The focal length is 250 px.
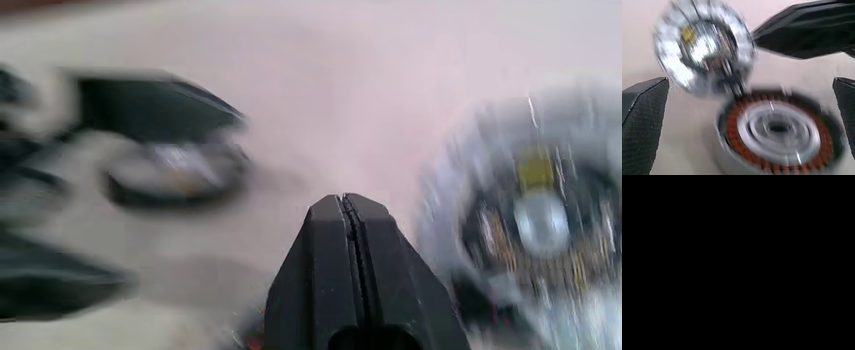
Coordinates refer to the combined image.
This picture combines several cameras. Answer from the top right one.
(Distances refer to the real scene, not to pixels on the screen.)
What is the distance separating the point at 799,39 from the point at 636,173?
0.334 ft

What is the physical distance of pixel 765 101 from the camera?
0.681ft

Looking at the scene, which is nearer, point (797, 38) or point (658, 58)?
point (797, 38)

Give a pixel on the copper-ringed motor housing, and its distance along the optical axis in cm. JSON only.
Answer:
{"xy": [779, 141], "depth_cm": 17.4}

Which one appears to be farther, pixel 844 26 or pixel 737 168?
pixel 737 168

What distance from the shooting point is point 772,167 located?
0.155 m

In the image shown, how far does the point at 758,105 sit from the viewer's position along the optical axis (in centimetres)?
20.3

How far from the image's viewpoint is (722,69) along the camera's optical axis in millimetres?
207

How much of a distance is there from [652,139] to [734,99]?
0.122m

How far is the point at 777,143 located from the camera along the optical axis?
6.79 inches

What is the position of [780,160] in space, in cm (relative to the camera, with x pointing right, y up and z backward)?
(2.7, -4.6, -16.0)

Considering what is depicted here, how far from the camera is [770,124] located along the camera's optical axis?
0.615ft

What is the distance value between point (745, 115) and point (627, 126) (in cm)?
13.2

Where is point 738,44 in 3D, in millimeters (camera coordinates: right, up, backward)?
(0, 39, -218)

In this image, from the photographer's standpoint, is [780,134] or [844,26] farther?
[780,134]

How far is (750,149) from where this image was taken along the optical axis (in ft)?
0.543

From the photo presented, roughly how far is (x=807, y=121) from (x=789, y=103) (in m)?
0.023

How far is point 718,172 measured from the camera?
0.581 ft
